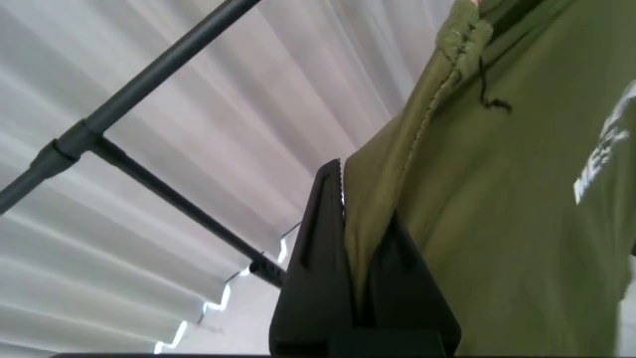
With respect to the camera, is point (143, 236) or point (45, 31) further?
point (143, 236)

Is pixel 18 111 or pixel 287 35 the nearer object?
pixel 18 111

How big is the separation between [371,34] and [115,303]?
60.40 inches

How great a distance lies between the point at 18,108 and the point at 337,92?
1.032m

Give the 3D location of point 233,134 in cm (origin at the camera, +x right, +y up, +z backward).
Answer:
(-32.0, 17.4, -128.7)

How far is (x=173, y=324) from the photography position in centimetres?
157.9

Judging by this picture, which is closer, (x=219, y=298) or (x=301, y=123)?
(x=301, y=123)

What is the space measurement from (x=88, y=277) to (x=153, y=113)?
71.4 centimetres

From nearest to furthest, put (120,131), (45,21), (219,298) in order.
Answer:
(45,21) < (120,131) < (219,298)

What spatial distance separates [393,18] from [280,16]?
17.35 inches

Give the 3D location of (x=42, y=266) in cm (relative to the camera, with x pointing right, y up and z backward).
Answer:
(-98.0, -31.6, -116.4)

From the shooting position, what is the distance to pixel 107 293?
4.396 ft

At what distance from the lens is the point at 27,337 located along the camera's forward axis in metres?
1.272

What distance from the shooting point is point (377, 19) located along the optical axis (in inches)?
47.91

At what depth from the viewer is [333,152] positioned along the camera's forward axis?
150.4 cm

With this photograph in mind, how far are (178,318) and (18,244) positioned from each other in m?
0.746

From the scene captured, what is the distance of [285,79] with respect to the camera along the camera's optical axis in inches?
48.78

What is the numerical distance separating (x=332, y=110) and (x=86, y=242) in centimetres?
108.0

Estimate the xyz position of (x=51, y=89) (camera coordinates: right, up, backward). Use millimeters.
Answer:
(-728, 248, -894)

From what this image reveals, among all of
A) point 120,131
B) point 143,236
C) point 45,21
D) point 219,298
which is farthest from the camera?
point 219,298

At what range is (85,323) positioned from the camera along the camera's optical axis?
1365mm

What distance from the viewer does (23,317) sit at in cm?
123.2

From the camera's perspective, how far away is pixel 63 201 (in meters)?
1.115
